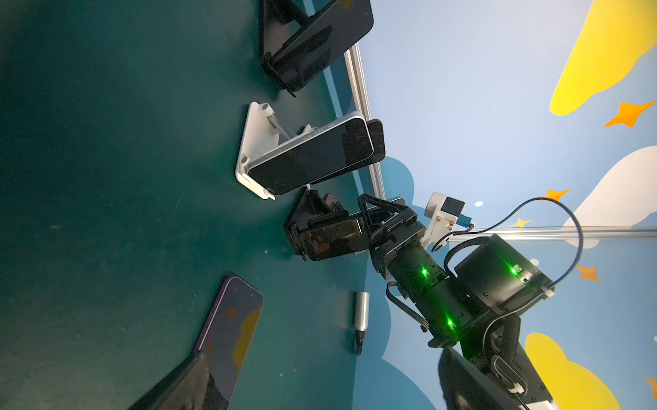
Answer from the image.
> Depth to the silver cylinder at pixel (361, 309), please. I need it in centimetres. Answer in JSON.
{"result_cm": 74.7}
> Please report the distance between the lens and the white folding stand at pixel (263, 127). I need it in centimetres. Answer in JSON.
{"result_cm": 30.6}
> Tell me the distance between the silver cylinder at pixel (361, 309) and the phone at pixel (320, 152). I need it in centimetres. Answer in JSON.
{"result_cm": 60.0}
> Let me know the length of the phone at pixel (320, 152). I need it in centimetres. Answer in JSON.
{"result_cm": 14.5}
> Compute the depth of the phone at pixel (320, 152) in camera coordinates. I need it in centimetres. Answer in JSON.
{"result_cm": 26.4}
